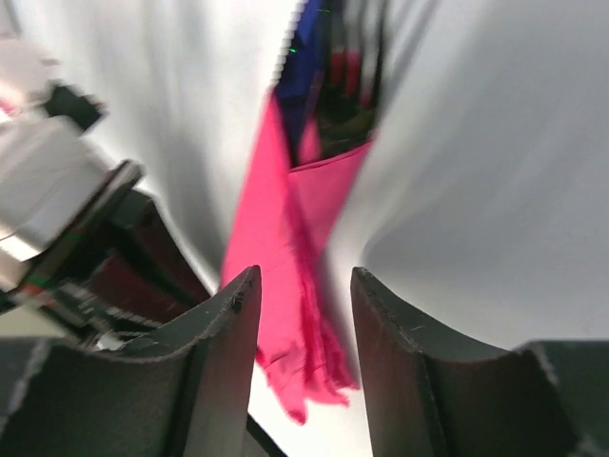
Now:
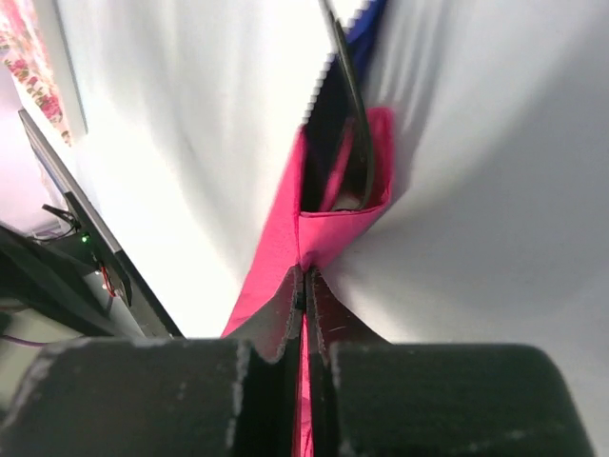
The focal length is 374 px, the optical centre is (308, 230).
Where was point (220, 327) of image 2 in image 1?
hidden
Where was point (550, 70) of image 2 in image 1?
out of view
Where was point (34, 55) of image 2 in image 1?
out of view
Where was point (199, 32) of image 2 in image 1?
out of view
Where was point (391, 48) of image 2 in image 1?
out of view
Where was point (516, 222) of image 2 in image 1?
[467, 137]
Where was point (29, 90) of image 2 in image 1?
out of view
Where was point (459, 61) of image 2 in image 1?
out of view
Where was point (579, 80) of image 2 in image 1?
out of view
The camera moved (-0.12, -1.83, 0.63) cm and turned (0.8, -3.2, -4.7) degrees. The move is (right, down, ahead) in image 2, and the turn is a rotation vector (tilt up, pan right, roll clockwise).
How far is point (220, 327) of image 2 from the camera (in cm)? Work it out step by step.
In image 1: hidden, so can't triangulate
Depth ≈ 29.5 cm
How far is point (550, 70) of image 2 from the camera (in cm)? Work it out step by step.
In image 1: out of view, so can't triangulate
Depth ≈ 7.7 cm
